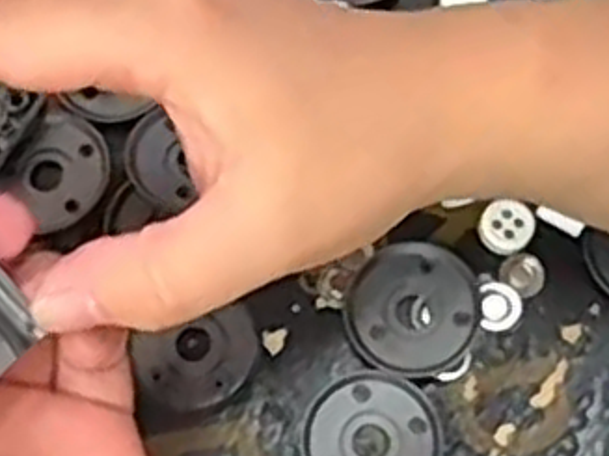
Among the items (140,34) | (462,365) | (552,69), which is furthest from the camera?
(462,365)

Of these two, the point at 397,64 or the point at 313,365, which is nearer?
the point at 397,64

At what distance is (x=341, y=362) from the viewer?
0.38 meters

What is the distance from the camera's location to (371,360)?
1.242 feet

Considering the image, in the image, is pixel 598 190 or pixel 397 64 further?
pixel 598 190

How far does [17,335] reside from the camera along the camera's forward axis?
0.28 m

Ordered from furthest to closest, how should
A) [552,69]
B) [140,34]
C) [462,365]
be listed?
[462,365], [552,69], [140,34]

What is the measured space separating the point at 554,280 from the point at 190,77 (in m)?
0.17

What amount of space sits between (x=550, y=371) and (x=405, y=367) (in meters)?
0.05

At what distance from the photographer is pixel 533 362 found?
38.3cm

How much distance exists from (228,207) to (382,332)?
0.426ft

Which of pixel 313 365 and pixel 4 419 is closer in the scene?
pixel 4 419

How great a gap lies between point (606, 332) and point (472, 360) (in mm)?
45

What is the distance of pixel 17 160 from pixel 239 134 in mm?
154

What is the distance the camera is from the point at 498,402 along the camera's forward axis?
37.9 centimetres

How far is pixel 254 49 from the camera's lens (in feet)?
0.87

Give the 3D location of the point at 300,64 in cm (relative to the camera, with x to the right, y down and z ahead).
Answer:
(-0.1, -3.7, 26.8)

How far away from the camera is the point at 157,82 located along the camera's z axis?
261 mm

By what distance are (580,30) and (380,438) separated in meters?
0.14

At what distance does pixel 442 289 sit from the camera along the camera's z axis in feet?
1.25

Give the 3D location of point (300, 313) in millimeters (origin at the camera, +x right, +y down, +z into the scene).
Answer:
(-1, 28, 387)

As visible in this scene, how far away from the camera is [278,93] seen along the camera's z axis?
0.27m

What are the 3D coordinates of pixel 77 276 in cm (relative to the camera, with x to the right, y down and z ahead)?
(-5.0, 1.1, 26.2)
